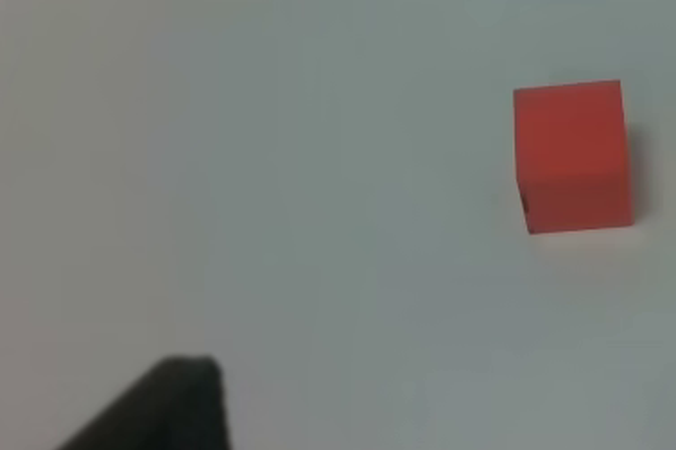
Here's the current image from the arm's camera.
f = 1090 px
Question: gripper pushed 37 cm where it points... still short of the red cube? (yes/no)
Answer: No.

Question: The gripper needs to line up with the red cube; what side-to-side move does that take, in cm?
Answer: 3.2 cm to the right.

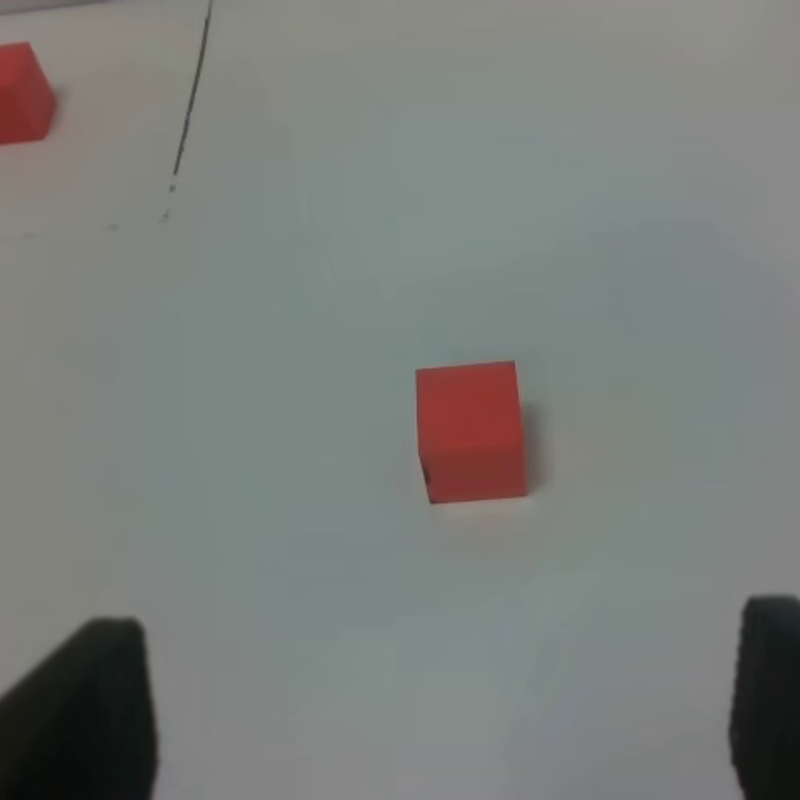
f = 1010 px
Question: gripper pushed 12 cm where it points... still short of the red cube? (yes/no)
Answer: Yes.

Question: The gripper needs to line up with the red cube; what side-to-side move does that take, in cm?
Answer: 3.1 cm to the right.

